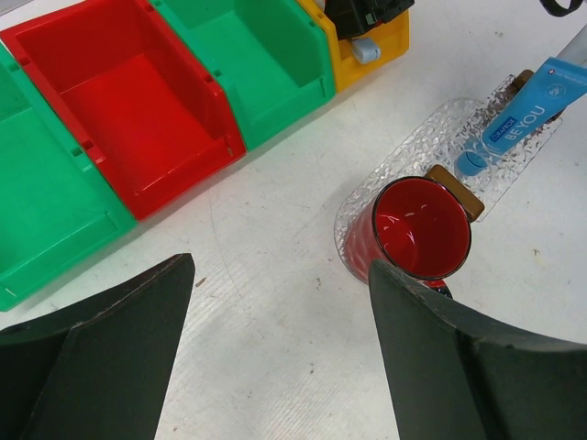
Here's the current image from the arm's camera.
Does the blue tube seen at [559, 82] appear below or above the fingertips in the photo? above
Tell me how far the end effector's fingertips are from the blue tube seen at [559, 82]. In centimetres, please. 28.2
